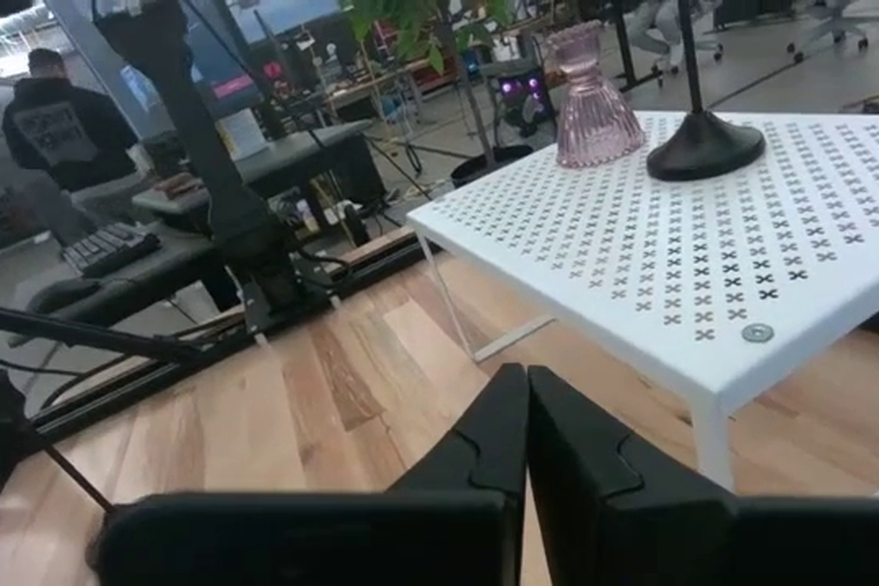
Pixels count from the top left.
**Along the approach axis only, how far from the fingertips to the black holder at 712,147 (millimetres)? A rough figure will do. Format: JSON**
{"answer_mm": 227}

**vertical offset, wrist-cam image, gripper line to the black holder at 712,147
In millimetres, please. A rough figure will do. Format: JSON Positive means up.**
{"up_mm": 29}

